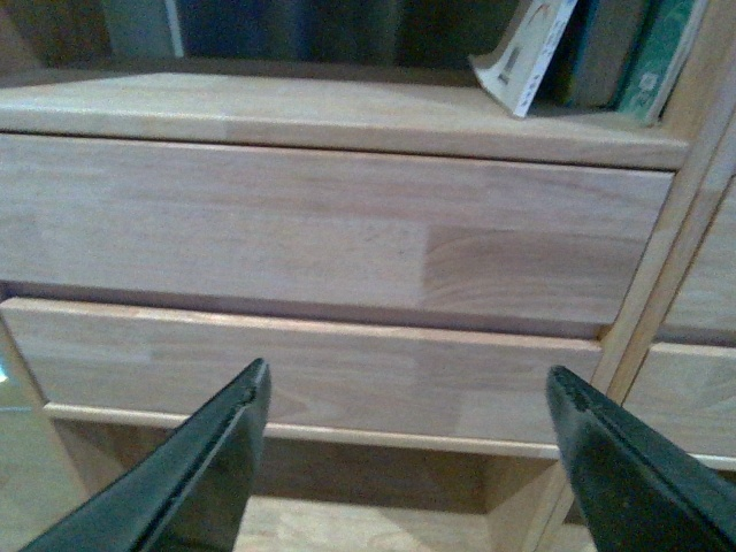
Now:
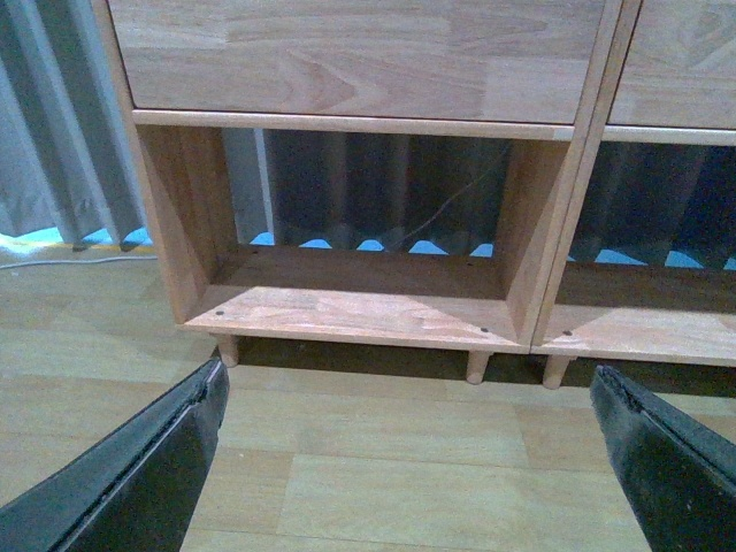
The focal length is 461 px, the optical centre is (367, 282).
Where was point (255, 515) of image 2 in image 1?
out of view
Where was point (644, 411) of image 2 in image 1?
on the gripper
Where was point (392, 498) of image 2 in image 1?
out of view
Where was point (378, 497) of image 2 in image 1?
out of view
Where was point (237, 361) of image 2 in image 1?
hidden
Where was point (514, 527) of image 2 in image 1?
out of view
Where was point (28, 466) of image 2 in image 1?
out of view
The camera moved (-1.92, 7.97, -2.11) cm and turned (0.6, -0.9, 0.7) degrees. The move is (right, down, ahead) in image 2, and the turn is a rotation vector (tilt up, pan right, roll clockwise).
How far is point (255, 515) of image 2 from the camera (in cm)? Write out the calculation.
Match in image 1: out of view, so can't triangulate
Depth by eye ≈ 61.9 cm
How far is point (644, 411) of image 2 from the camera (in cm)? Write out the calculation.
Match in image 1: it moves with the camera, so can't triangulate
Depth by eye ≈ 8.5 cm
